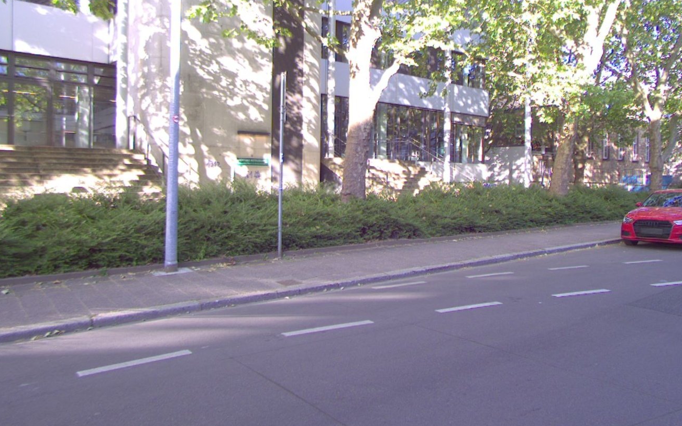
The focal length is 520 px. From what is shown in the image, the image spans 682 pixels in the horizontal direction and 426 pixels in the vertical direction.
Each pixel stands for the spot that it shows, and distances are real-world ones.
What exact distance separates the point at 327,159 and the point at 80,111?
9.61m

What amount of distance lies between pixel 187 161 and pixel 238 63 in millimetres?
3710

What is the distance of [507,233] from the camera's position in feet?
44.7

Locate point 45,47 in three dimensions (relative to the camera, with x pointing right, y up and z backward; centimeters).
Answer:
(-1037, 560, -1810)

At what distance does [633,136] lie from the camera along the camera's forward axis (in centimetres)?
4547

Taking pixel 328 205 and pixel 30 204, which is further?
pixel 328 205

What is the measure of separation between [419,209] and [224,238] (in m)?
5.55

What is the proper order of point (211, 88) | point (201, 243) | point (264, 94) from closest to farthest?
point (201, 243)
point (211, 88)
point (264, 94)

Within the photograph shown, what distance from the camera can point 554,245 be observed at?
11852 mm

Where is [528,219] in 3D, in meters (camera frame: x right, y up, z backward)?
(5.39, -0.17, -14.87)

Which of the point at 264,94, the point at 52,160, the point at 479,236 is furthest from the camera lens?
the point at 264,94

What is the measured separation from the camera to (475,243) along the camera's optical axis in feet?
38.6

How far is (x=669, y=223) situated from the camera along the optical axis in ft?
39.5

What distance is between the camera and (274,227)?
31.8 feet

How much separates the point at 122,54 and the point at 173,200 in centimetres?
930

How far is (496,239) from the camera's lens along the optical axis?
1245cm

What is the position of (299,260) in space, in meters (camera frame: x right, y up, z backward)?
(-0.73, -0.79, -9.18)

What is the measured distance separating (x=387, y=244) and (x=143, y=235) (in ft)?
16.1

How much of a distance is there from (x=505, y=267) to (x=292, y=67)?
12.2m

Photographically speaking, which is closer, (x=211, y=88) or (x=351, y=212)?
(x=351, y=212)

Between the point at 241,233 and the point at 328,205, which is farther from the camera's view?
the point at 328,205

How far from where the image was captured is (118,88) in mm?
16125

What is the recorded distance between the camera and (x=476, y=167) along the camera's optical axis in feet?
110
